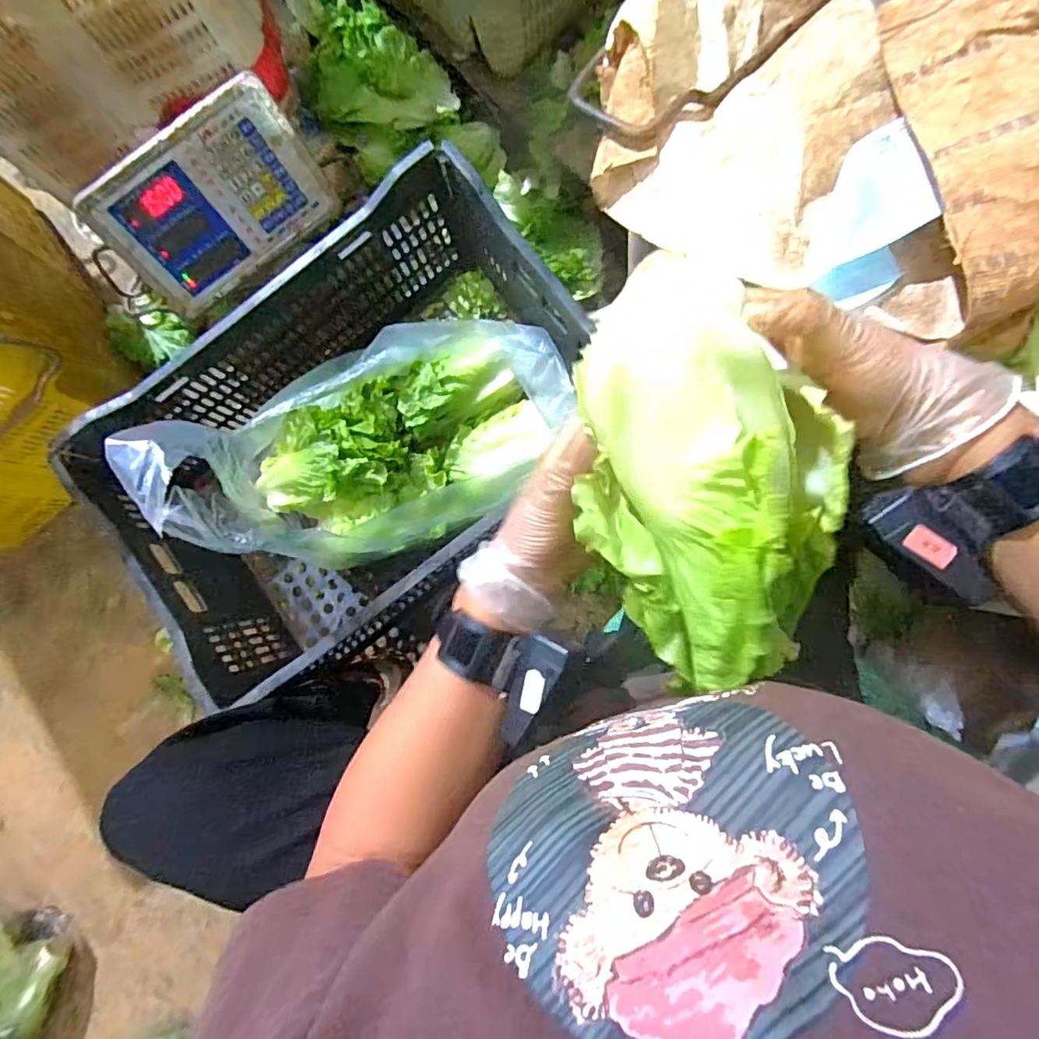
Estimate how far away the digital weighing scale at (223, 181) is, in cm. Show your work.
Endpoints: (126, 263), (300, 134)
Actual span ≈ 25.4 cm
Span in the image = √((300 - 126)² + (263 - 134)²) = 217 px
Focal length ≈ 540 px
Depth = focal length · actual span / span in the image = 540 · 25.4 / 217 = 63.2 cm
